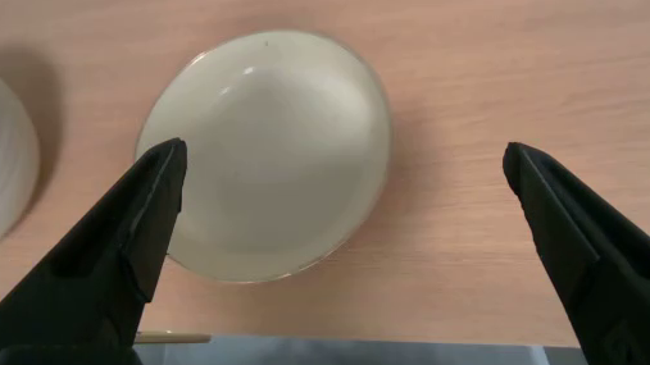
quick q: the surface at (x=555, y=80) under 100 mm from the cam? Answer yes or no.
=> No.
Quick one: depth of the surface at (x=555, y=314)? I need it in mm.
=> Approx. 202 mm.
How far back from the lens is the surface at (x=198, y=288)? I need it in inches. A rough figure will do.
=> Approx. 10 in.
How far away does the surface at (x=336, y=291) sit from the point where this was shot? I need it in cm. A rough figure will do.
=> Approx. 23 cm.
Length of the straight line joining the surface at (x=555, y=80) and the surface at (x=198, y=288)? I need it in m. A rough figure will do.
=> Approx. 0.24 m.
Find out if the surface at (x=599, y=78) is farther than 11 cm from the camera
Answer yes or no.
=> Yes.
